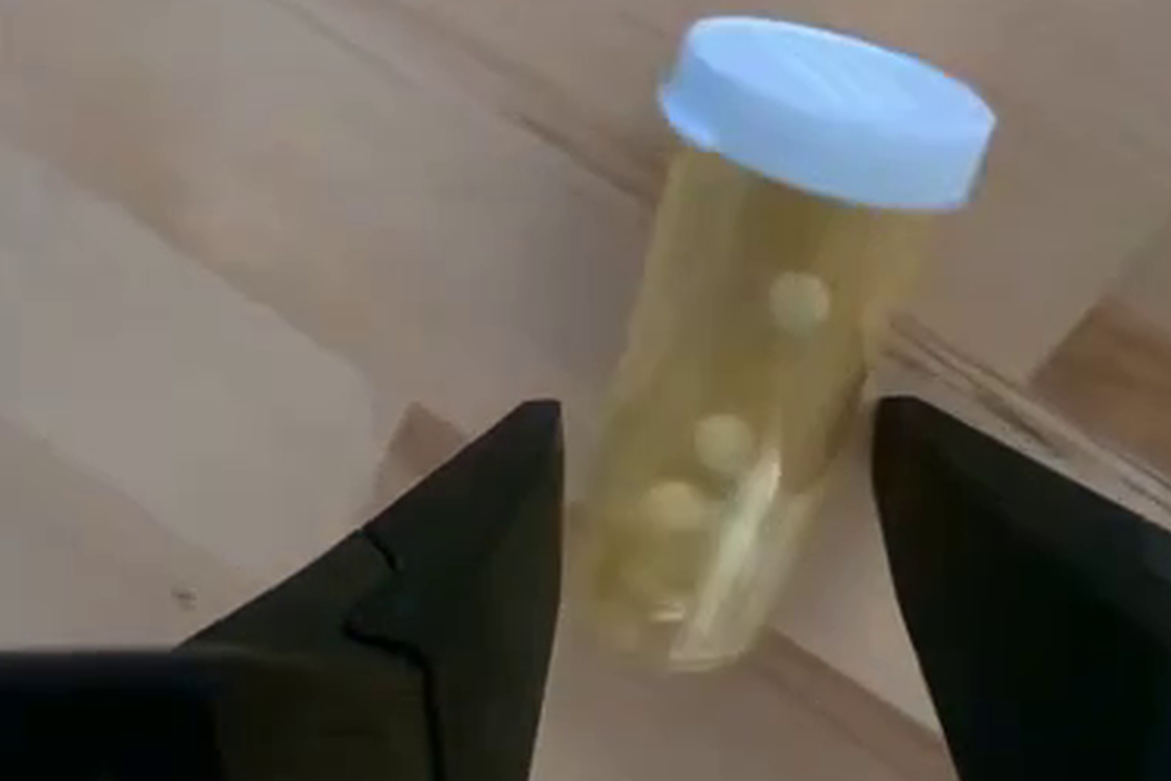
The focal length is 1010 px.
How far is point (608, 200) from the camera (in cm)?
10.7
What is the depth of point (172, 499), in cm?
14.1
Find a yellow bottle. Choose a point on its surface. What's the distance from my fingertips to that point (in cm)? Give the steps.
Where the fingertips would meet: pixel (736, 437), depth ~ 10.9 cm
Yellow bottle: pixel (773, 340), depth ~ 9.4 cm
Forward = object depth - fingertip depth = 9.4 - 10.9 = -1.5 cm
Right of the fingertips ~ 0.2 cm
Down from the fingertips ~ -1.2 cm
Distance = sqrt(forward**2 + right**2 + down**2) = sqrt((-1.5)**2 + 0.2**2 + (-1.2)**2) = 1.9 cm
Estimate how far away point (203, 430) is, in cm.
13.5
